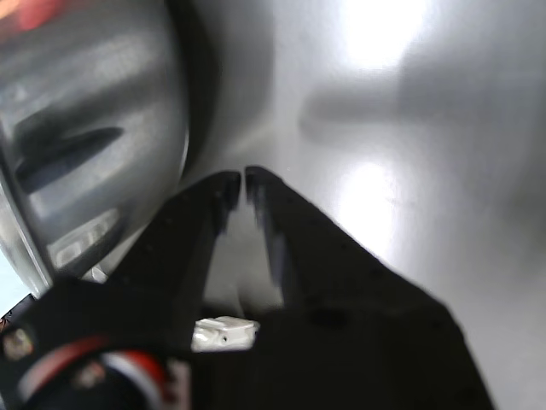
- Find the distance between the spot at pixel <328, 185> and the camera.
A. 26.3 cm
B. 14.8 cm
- B.
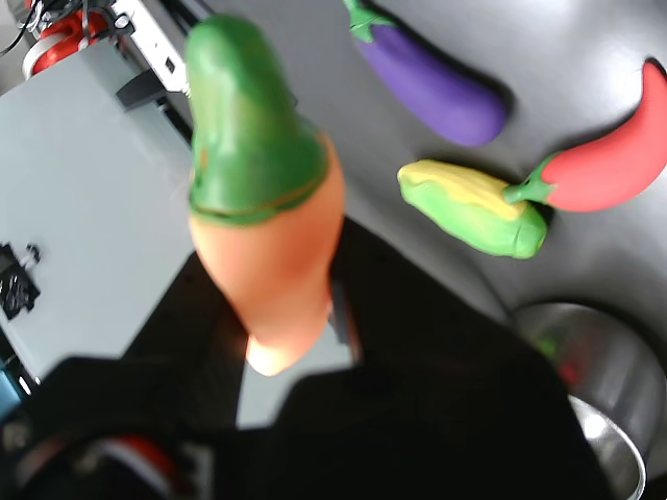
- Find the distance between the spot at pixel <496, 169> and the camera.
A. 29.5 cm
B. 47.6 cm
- A.
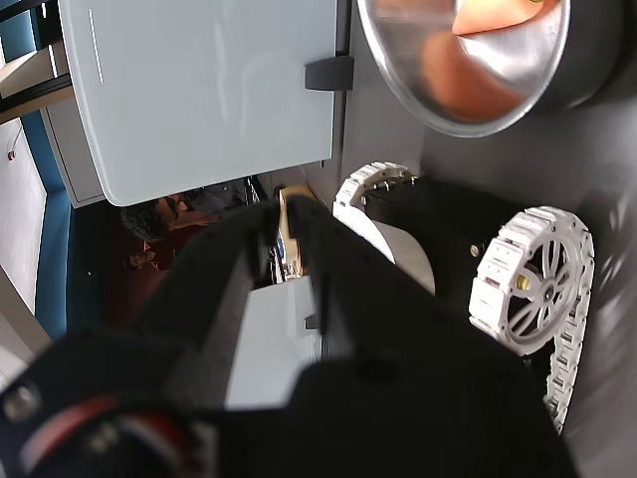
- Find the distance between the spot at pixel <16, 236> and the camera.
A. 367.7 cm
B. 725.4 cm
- A.
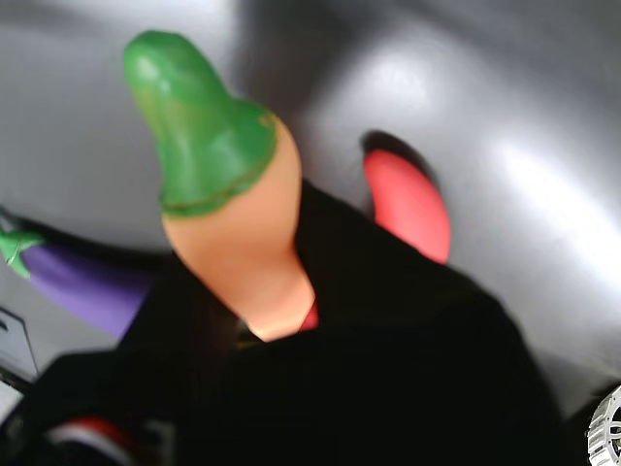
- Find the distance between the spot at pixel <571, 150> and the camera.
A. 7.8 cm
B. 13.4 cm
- B.
